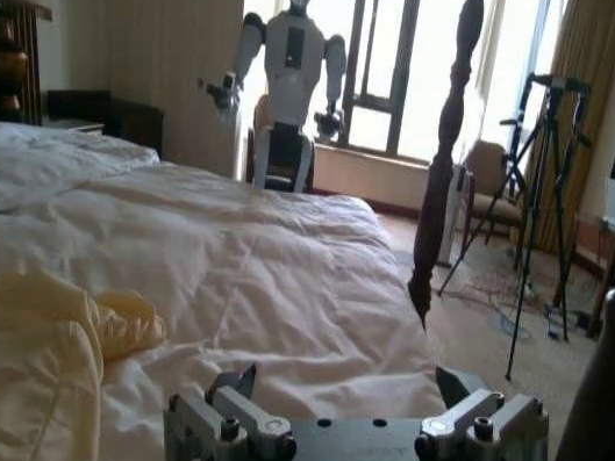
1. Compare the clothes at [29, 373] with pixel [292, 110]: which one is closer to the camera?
The clothes at [29, 373].
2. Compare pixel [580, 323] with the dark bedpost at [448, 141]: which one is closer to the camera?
The dark bedpost at [448, 141].
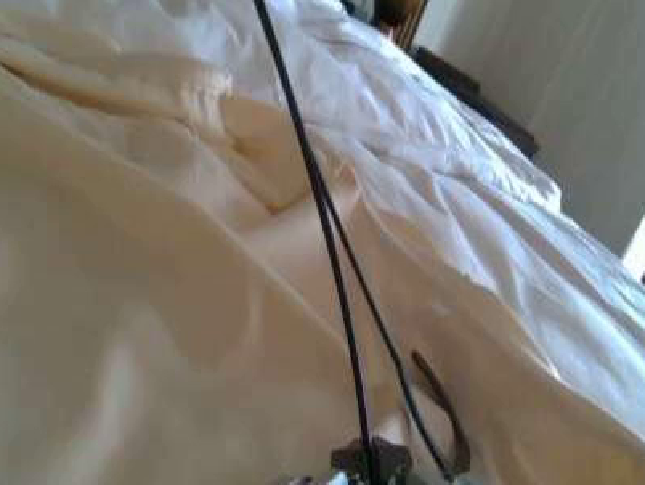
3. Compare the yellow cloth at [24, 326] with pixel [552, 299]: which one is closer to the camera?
The yellow cloth at [24, 326].
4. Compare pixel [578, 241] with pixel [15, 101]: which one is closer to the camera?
Pixel [15, 101].
